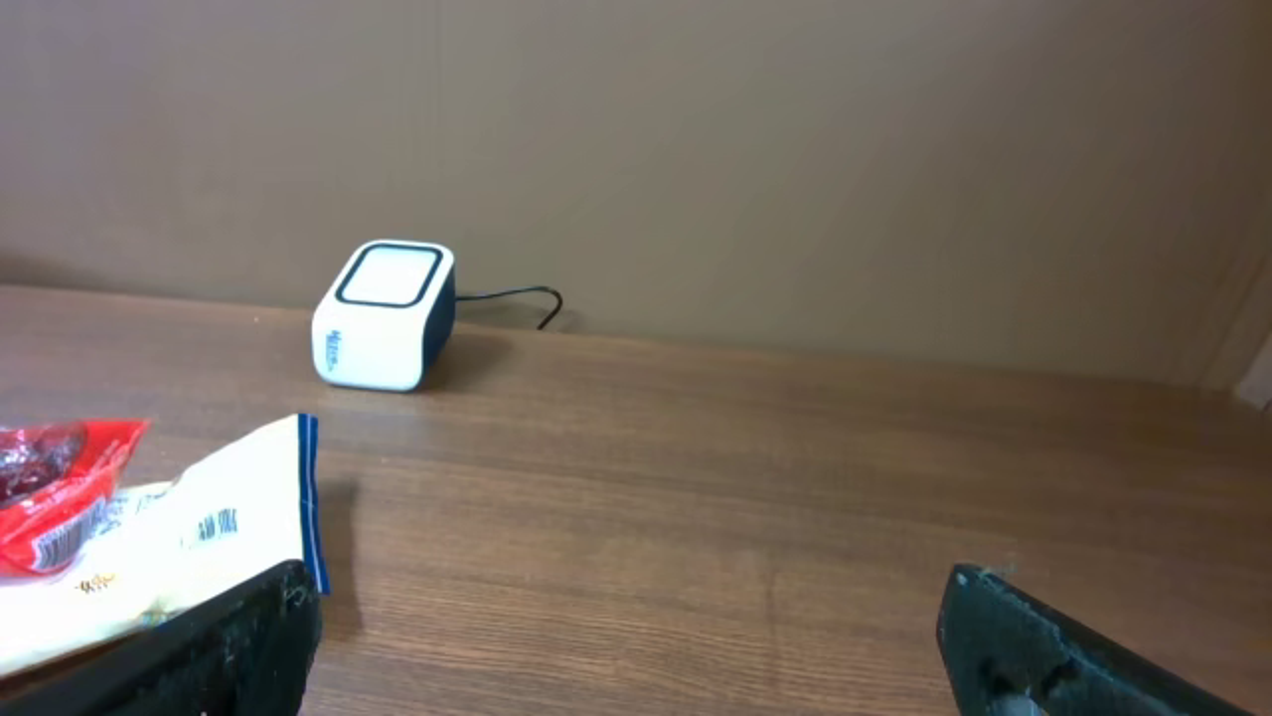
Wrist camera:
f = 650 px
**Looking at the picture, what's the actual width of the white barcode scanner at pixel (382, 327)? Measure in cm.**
Roughly 10 centimetres.

